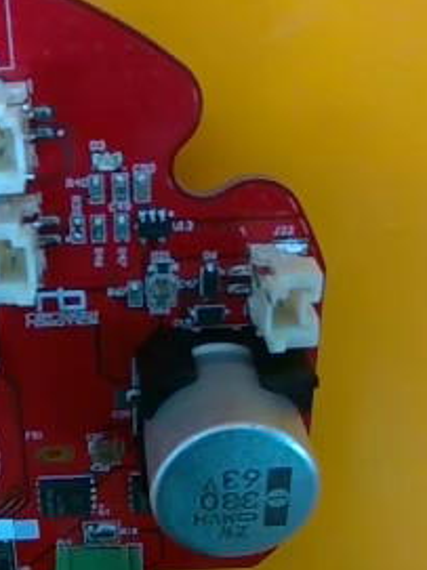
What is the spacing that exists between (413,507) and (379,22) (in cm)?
6.0

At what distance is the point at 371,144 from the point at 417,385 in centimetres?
3.0

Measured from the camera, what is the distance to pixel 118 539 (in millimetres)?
98

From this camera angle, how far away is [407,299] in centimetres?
10.0

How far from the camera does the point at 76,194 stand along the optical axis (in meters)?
0.080

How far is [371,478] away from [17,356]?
48 millimetres

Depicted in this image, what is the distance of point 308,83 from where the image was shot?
0.090 m

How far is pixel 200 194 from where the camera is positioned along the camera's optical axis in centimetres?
8.2

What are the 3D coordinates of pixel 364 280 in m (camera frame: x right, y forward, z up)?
(0.017, 0.099, 0.001)

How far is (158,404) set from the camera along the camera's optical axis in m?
0.083

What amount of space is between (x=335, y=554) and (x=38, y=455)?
43mm

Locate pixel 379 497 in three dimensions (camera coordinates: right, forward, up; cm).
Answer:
(2.1, 10.8, -2.7)

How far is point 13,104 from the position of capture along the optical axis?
0.237 feet

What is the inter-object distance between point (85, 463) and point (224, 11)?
0.052 meters

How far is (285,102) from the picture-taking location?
0.090 meters

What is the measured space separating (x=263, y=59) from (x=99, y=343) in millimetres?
35

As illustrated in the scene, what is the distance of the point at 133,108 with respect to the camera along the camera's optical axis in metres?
0.077

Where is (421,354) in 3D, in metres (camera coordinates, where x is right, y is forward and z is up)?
(0.025, 0.103, -0.008)
